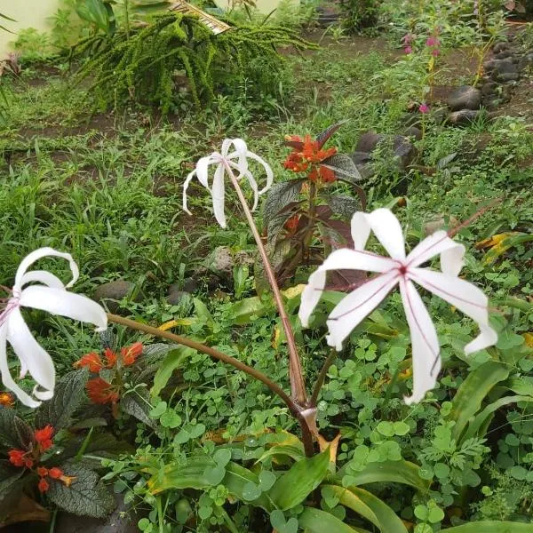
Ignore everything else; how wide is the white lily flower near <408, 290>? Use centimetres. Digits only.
14.8

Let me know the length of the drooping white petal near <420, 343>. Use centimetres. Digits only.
9.2

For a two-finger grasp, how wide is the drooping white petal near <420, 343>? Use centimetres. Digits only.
2.1

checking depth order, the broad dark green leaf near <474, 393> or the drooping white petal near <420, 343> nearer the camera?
drooping white petal

